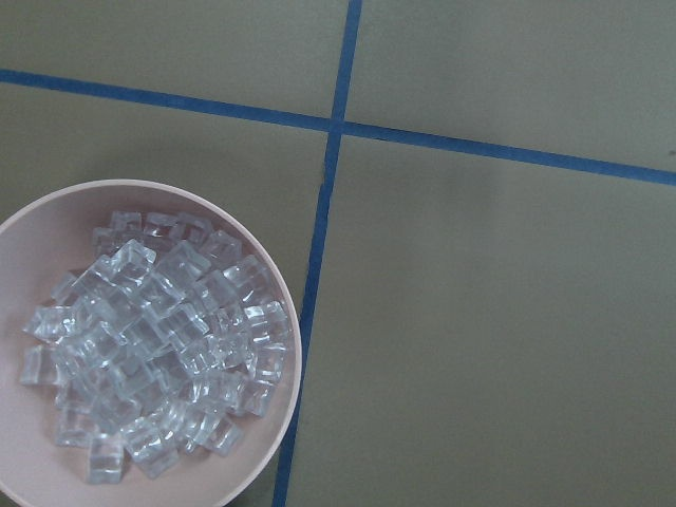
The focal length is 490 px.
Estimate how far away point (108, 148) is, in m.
0.369
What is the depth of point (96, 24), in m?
0.369
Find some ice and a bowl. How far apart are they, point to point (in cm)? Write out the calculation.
Ice: pixel (107, 449), depth ≈ 31.6 cm
Bowl: pixel (45, 238), depth ≈ 30.3 cm
Offset in the image plane ≈ 14.0 cm
Depth offset = 31.6 − 30.3 = 1.3 cm
Total distance = √(offset in the image plane² + depth offset²) = √(14.0² + 1.3²) = 14.1 cm
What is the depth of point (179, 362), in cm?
31.6
